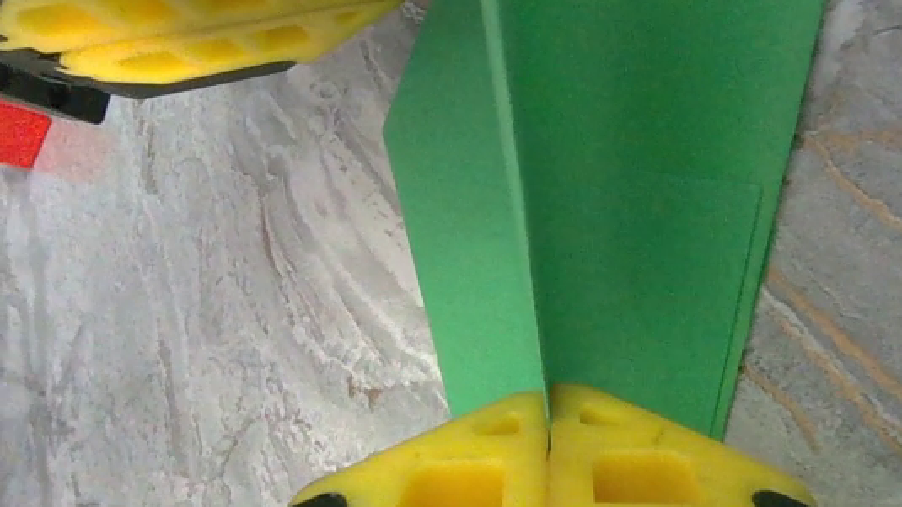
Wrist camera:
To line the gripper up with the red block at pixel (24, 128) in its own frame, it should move 27 centimeters left and 5 centimeters down.
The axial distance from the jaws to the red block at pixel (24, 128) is 24 centimeters.
